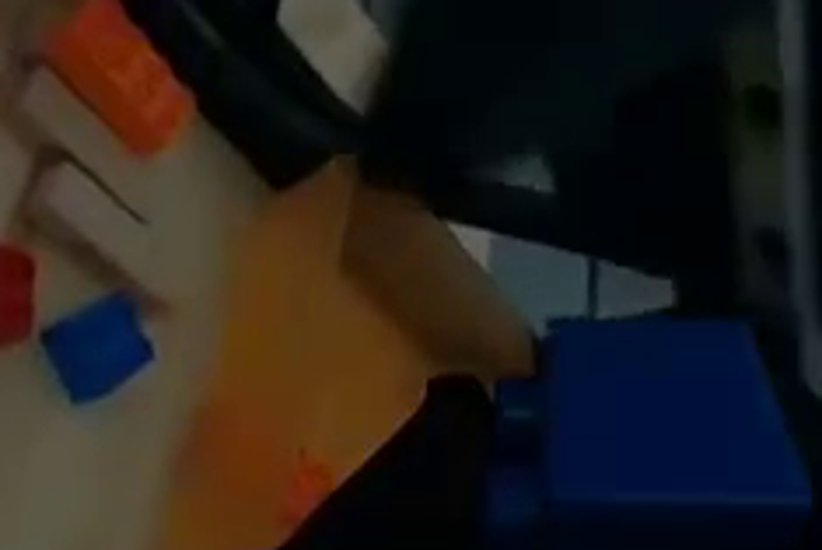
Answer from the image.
> the depth at the small blue block near (96, 341)?
Options: 1415 millimeters | 784 millimeters | 435 millimeters | 2554 millimeters
435 millimeters
> Would you mind estimating how wide the small blue block near (96, 341) is?
Options: 35 millimeters | 126 millimeters | 66 millimeters | 18 millimeters
35 millimeters
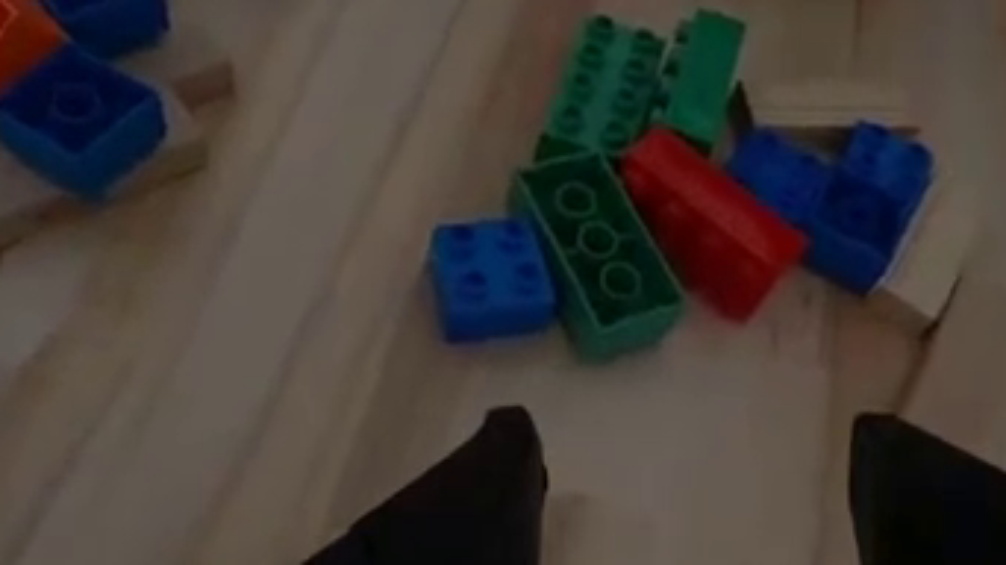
> the depth at the blue studded plastic brick near (492, 283)?
Options: 286 millimeters | 147 millimeters | 75 millimeters | 39 millimeters
286 millimeters
> Would you mind estimating how wide the blue studded plastic brick near (492, 283) is?
Options: 126 millimeters | 65 millimeters | 243 millimeters | 33 millimeters
33 millimeters
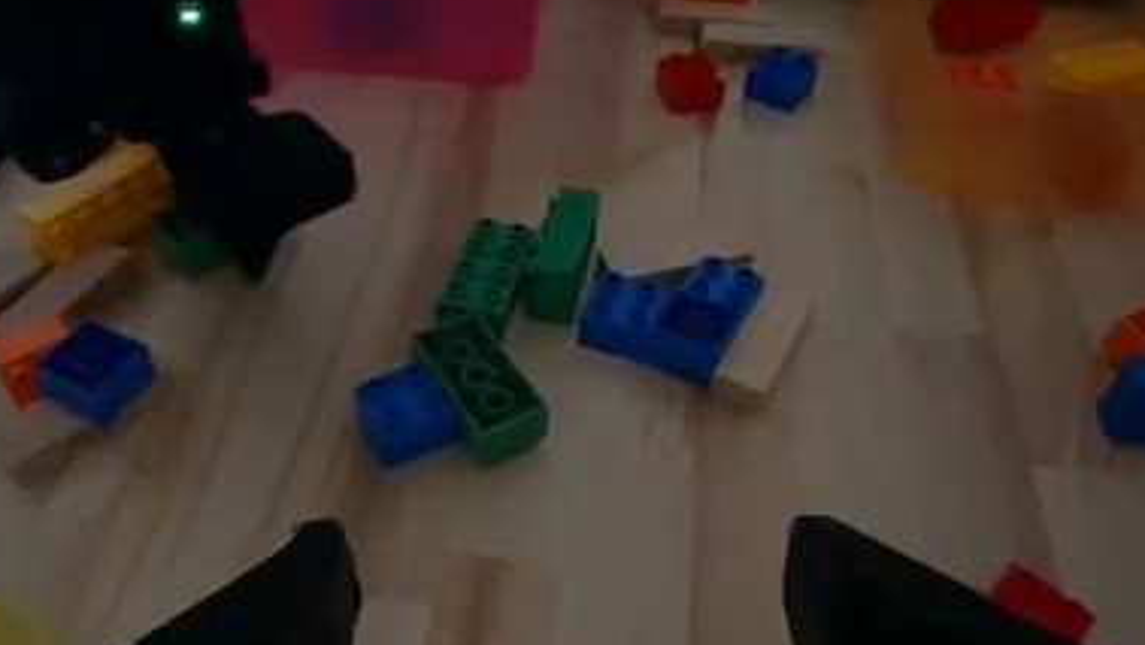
> the depth at the plain wooden block near (749, 367)?
Options: 421 millimeters | 880 millimeters
421 millimeters
> Would you mind estimating how wide the blue brick near (407, 413) is?
Options: 60 millimeters | 15 millimeters | 24 millimeters | 38 millimeters
38 millimeters
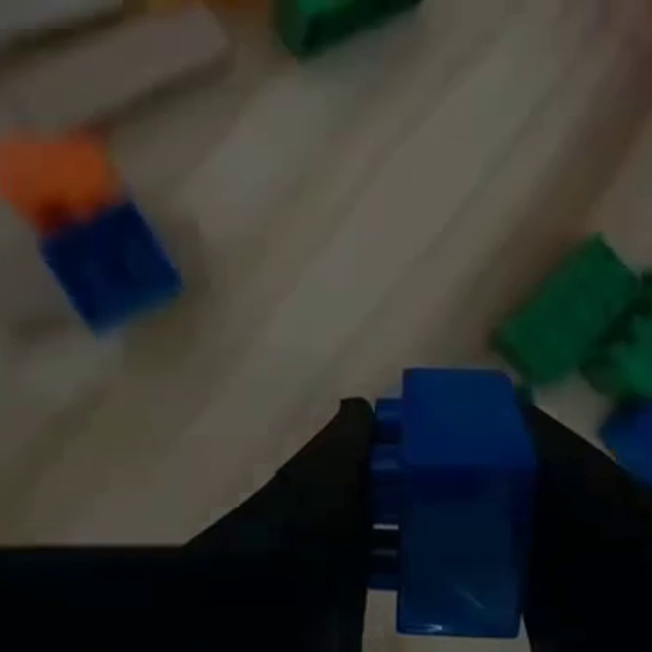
> the depth at the small blue block near (107, 261)?
Options: 121 millimeters | 80 millimeters | 183 millimeters | 276 millimeters
183 millimeters
